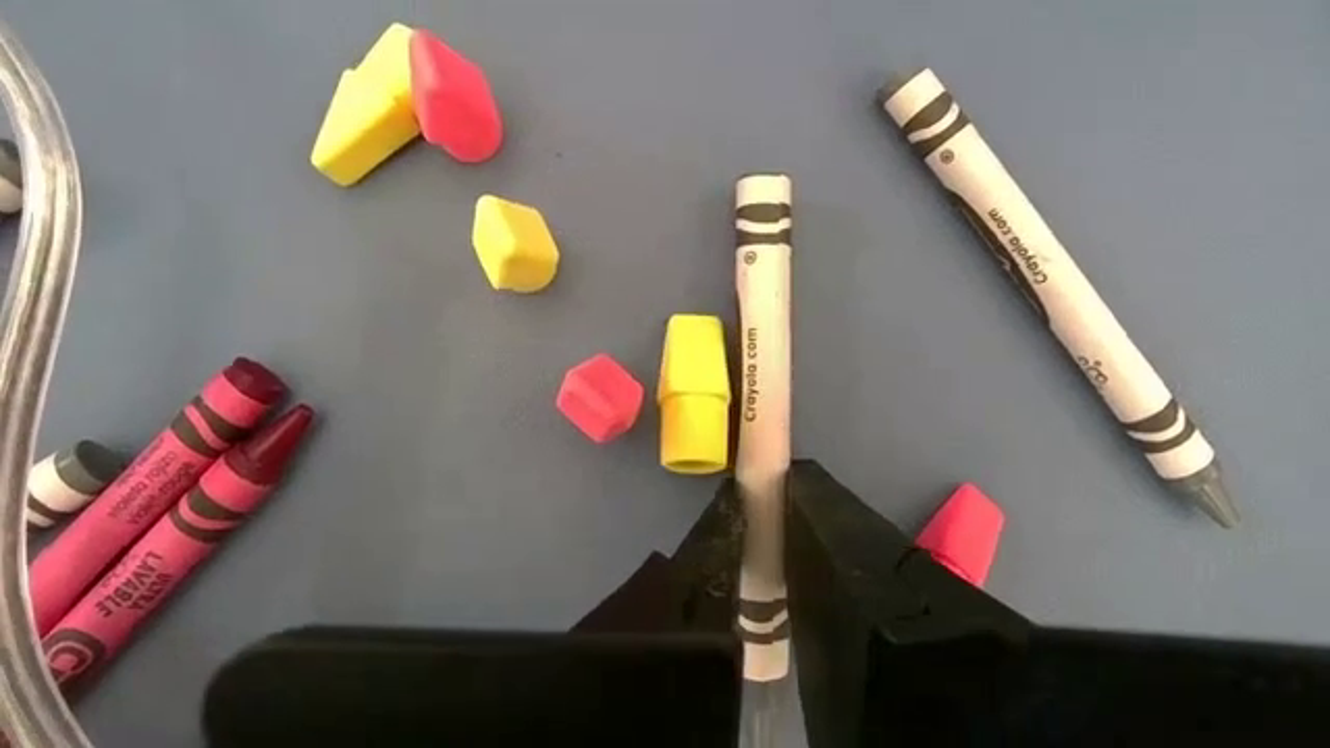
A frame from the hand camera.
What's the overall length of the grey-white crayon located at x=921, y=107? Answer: 3.6 inches
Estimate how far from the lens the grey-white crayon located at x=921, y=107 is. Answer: 4.1 inches
